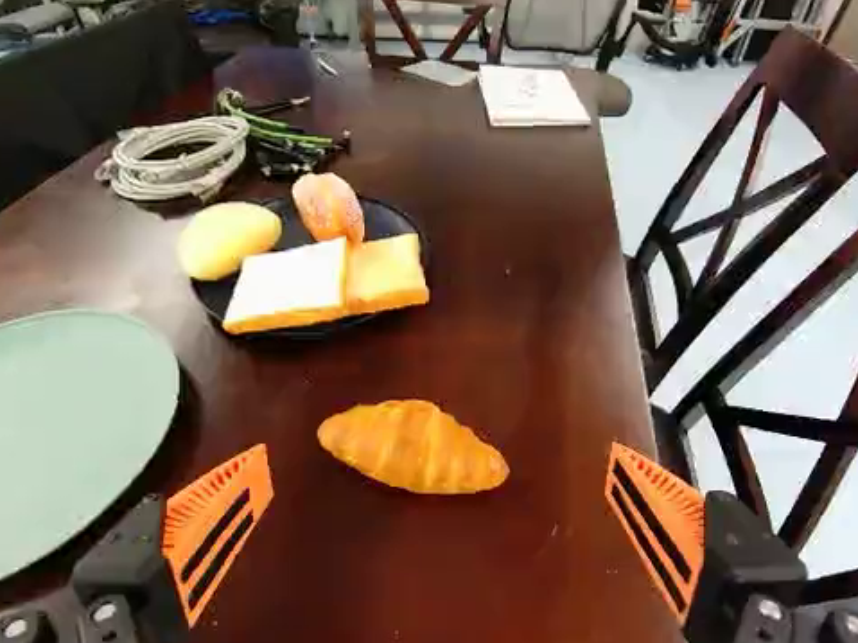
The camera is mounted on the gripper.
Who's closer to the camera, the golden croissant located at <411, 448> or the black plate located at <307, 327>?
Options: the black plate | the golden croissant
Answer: the golden croissant
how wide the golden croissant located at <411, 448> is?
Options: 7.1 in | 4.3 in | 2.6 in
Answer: 2.6 in
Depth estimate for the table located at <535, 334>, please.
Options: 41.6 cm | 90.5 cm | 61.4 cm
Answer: 41.6 cm
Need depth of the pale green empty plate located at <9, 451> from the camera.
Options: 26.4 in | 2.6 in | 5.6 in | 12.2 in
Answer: 12.2 in
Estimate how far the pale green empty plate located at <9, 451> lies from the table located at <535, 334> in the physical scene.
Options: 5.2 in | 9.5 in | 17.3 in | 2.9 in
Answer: 17.3 in
